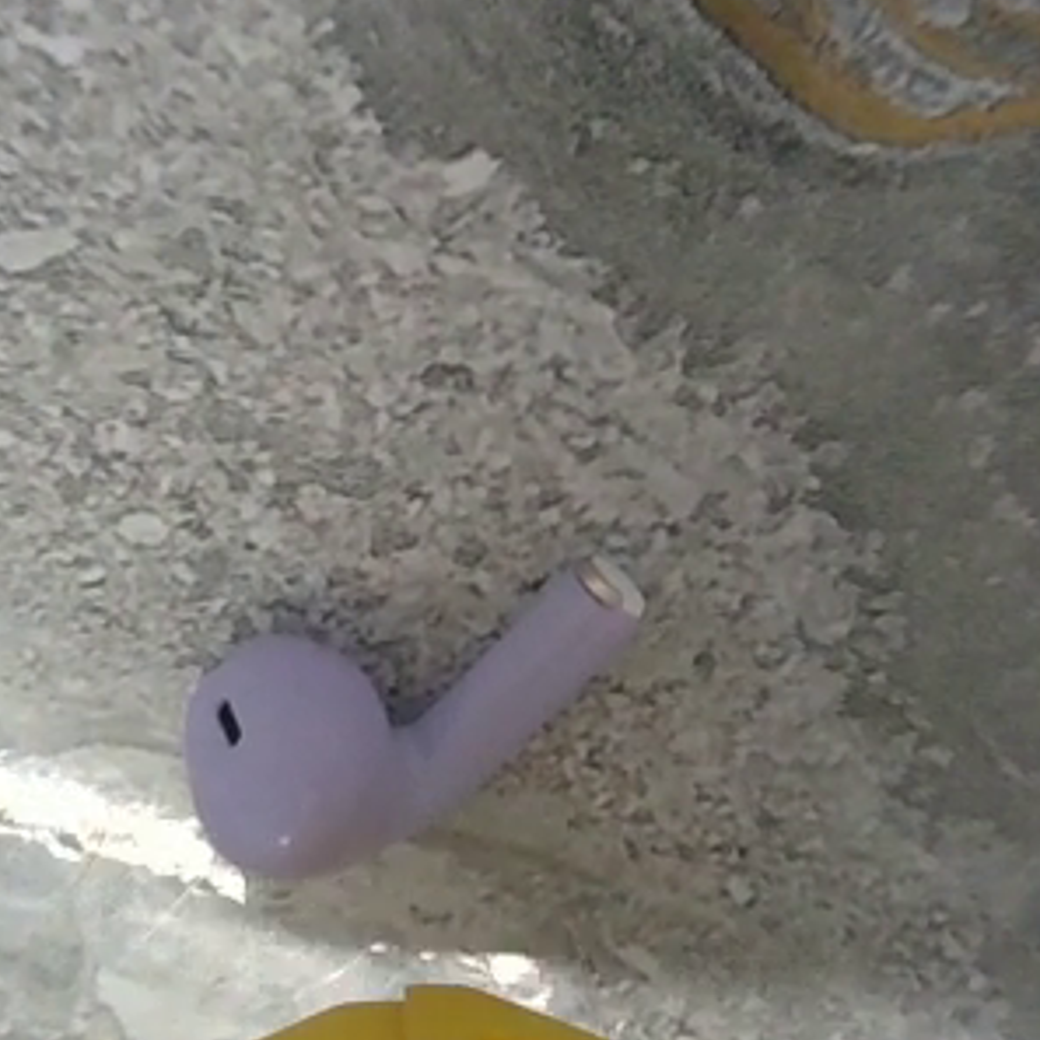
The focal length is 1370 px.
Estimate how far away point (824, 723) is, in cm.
9.5
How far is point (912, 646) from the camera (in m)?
0.093
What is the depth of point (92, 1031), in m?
0.110
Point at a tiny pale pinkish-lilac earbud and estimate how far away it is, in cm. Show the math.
Pixel: (309, 782)
Endpoints: (189, 780), (588, 684)
Size in pixels = √((588 - 189)² + (780 - 684)²) = 410 px
Actual size ≈ 2.9 cm
Distance = focal length × actual size / size in pixels = 1370 × 2.9 / 410 = 9.7 cm
